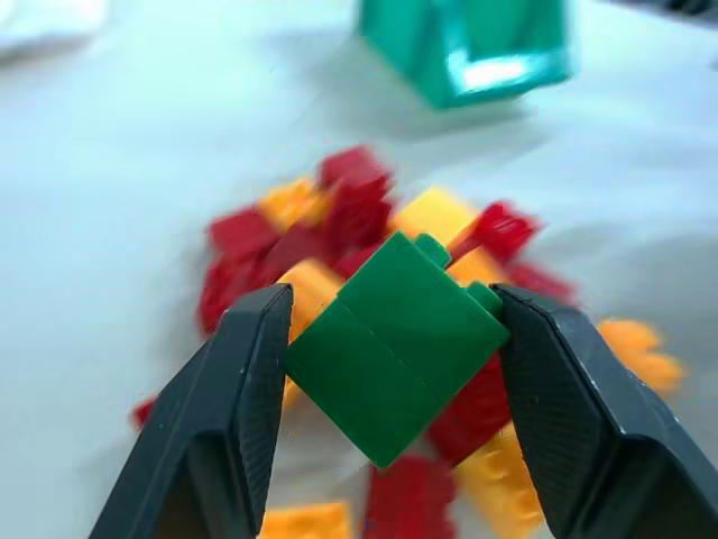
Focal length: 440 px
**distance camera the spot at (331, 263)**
It's roughly 19.5 cm from the lens.

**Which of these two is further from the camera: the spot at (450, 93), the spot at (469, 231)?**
My answer is the spot at (450, 93).

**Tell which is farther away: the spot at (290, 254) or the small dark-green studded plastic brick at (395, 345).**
The spot at (290, 254) is deeper.

